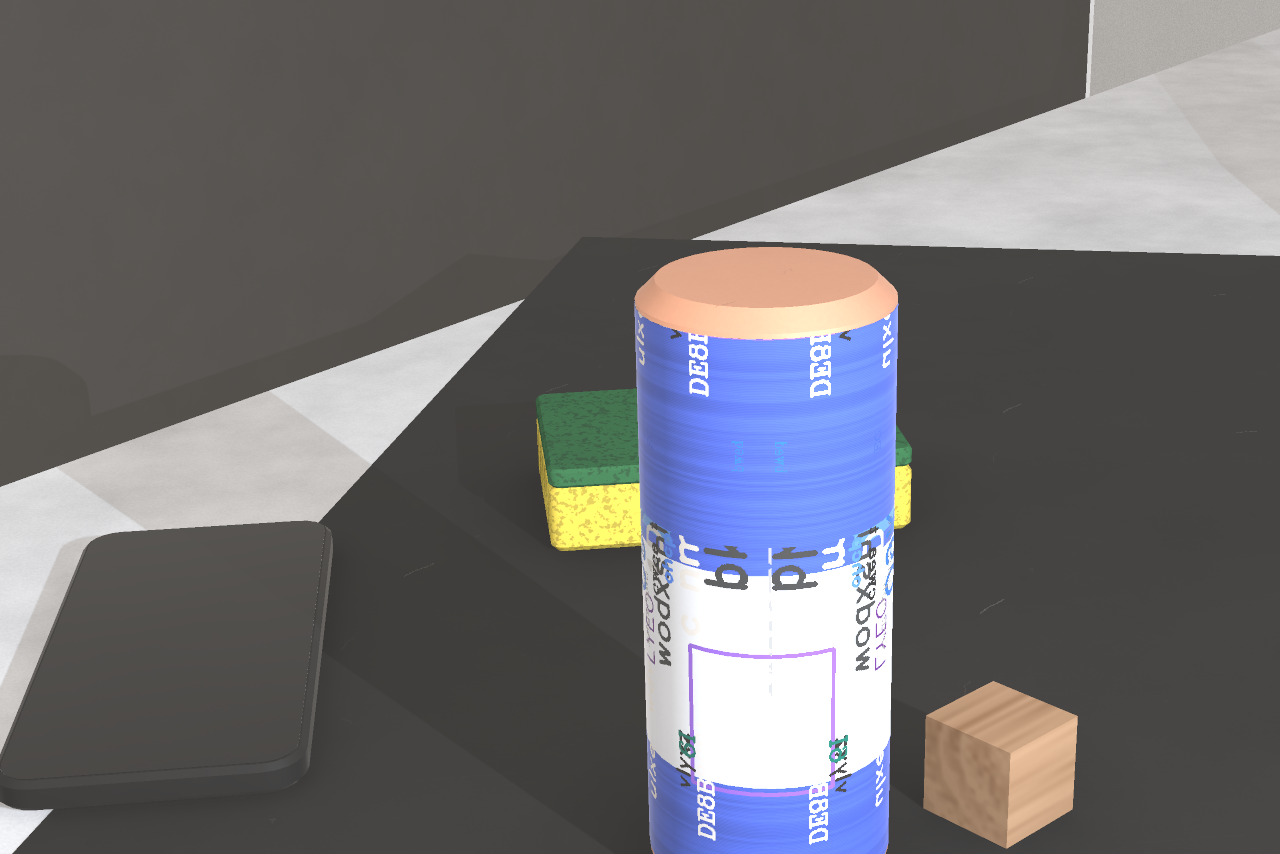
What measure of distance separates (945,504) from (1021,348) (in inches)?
6.59

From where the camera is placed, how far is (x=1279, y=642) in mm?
537

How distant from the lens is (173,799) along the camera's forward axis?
0.474 m

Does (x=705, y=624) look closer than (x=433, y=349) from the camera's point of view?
Yes

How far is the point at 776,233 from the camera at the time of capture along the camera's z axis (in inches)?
37.93

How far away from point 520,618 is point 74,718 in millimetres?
128

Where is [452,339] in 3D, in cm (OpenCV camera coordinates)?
(-7.7, -3.6, 81.5)

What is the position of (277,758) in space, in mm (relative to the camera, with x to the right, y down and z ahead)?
(-87, 79, 475)

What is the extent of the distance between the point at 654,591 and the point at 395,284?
0.771m

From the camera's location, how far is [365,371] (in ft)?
2.556

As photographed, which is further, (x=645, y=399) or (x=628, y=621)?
(x=628, y=621)

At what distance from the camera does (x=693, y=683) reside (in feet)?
1.338

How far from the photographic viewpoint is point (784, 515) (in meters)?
0.389

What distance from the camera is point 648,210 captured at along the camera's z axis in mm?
1337

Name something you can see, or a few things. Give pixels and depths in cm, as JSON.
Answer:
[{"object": "can", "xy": [767, 550], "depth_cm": 39.1}]

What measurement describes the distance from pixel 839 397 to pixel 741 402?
0.019 meters

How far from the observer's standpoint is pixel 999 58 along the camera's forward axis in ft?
5.513
